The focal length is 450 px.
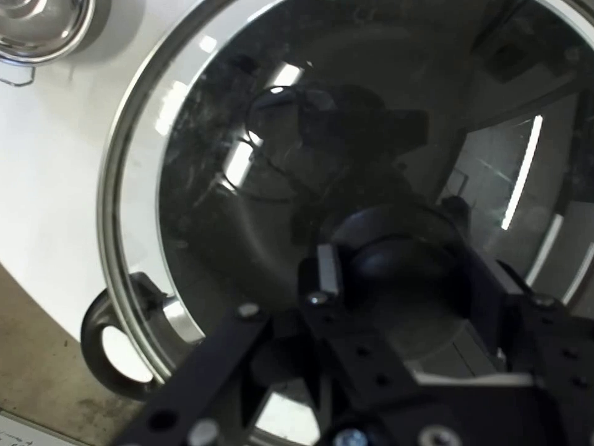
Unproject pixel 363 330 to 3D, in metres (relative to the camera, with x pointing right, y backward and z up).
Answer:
(0.015, -0.103, -0.025)

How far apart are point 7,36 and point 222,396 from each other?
11.64 inches

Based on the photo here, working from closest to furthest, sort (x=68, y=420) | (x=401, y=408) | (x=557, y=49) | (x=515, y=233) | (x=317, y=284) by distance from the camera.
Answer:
(x=401, y=408)
(x=317, y=284)
(x=557, y=49)
(x=515, y=233)
(x=68, y=420)

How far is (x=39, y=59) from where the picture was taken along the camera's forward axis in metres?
0.292

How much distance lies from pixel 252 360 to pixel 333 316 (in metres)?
0.023

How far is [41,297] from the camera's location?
0.407m

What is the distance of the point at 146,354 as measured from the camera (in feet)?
0.755

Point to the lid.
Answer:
(240, 247)

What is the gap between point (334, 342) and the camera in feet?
0.326

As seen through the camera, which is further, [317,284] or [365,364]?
[317,284]

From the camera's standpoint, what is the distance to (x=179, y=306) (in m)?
0.232

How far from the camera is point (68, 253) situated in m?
0.387

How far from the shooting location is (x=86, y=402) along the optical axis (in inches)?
59.05

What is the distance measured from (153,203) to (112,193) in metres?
0.018

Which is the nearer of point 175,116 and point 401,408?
point 401,408

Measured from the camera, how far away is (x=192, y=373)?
0.316ft

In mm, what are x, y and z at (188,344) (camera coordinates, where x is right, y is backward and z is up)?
(-55, -232, -62)

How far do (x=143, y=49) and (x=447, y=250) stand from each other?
0.868ft
